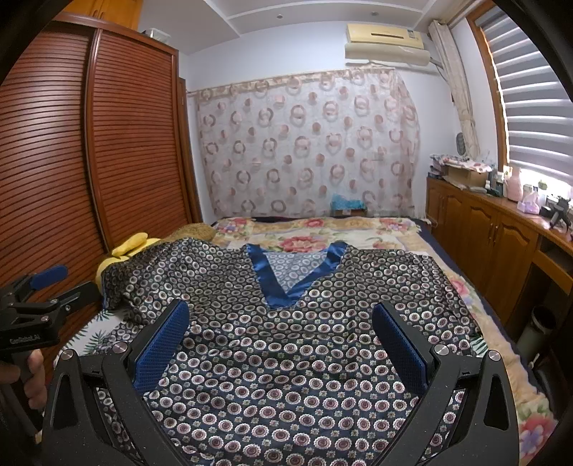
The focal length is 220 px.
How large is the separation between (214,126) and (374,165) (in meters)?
1.64

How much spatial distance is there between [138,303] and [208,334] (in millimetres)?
144

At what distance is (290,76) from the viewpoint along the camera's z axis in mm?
1701

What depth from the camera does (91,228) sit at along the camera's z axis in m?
0.67

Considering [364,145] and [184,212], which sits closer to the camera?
[184,212]

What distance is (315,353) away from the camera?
23.6cm

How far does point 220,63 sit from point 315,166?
1.53 m

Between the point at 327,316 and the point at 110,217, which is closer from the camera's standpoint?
the point at 327,316

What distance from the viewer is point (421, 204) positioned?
1.92 metres

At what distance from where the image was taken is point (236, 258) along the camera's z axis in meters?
0.49

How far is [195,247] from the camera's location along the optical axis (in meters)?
0.47

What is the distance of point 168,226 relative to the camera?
3.857 ft

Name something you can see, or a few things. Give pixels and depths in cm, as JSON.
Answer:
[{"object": "floral blanket", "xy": [322, 237], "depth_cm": 127.3}, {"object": "V-neck", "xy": [287, 287], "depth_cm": 38.2}]

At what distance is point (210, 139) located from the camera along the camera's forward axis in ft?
6.77

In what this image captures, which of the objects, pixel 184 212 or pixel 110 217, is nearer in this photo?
pixel 110 217

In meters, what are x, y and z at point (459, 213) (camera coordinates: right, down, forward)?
(1.367, -0.181, 1.277)

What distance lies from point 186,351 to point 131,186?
966mm

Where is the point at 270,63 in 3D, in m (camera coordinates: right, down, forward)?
(-0.103, -1.707, 1.673)
